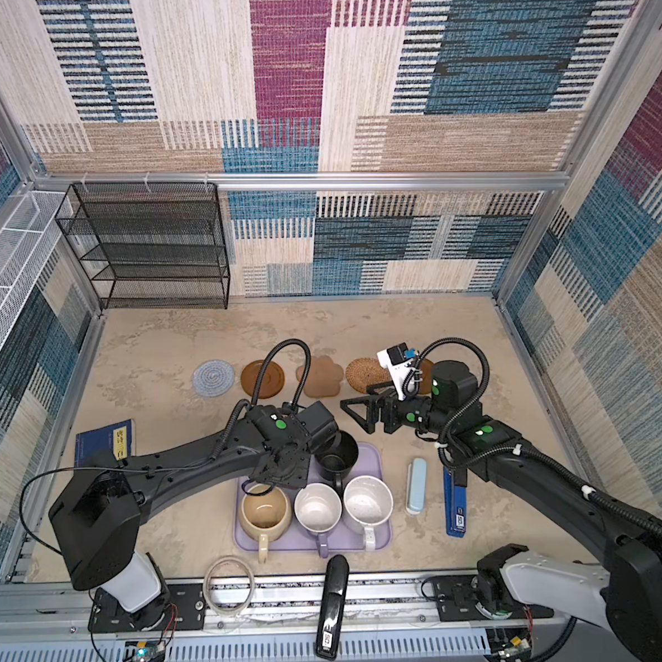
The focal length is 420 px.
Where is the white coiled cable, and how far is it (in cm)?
(221, 558), 78.8 cm
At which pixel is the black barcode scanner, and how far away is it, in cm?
(336, 576), 72.9 cm
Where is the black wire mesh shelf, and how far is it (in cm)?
(142, 245), 112.1 cm
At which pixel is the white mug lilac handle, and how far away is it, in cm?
(318, 506), 83.6 cm
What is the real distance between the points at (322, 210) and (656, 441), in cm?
81.6
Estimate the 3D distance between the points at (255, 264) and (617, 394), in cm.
87.9
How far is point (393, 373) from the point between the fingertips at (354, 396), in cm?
10.7
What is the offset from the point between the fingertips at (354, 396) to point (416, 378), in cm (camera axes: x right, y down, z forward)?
9.0, -4.1, -8.7
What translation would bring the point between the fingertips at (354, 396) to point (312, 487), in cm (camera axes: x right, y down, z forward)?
-8.0, 17.2, -0.7
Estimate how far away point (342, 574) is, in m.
0.733
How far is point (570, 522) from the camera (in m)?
0.494
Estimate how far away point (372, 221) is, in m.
1.083
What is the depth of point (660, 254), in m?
0.736
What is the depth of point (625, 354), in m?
0.824
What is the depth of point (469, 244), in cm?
114.0
